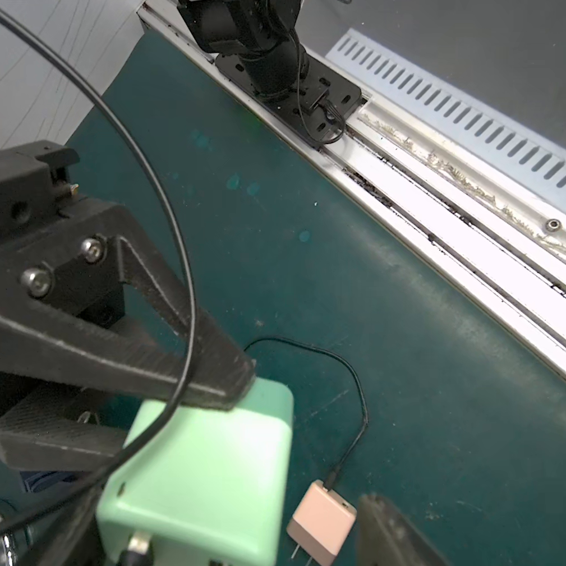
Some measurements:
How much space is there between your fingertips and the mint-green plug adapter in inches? The fingertips are 0.6 in from the mint-green plug adapter.
